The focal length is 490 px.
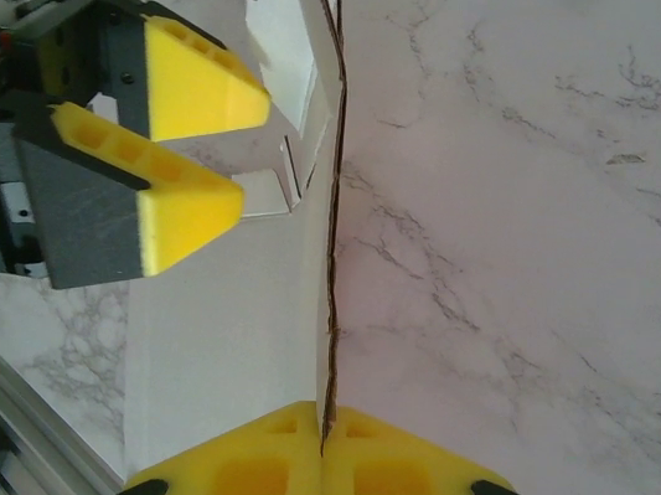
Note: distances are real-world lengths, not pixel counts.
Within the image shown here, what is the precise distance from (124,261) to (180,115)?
10.1 centimetres

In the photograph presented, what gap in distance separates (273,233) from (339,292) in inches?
2.38

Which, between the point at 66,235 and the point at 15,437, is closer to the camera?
the point at 66,235

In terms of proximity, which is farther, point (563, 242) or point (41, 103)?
point (563, 242)

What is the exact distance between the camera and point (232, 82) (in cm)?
21.7

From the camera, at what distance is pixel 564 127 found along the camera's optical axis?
244 millimetres

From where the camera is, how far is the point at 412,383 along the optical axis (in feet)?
0.858

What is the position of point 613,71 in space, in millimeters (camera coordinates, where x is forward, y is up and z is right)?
(237, 86, 137)

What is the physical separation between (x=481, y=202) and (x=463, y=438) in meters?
0.120

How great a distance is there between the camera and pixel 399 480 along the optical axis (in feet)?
0.238

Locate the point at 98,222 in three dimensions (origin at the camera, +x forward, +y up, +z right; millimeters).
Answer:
(144, 7, -69)

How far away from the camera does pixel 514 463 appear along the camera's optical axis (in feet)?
0.770

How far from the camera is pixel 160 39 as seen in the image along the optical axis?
0.206 m

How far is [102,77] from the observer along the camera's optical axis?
21.5 centimetres

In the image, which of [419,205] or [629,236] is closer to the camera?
[629,236]

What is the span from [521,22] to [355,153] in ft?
0.372

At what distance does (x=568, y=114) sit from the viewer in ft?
0.801

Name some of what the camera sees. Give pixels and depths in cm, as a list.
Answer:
- paper box (220, 338): 32.2 cm
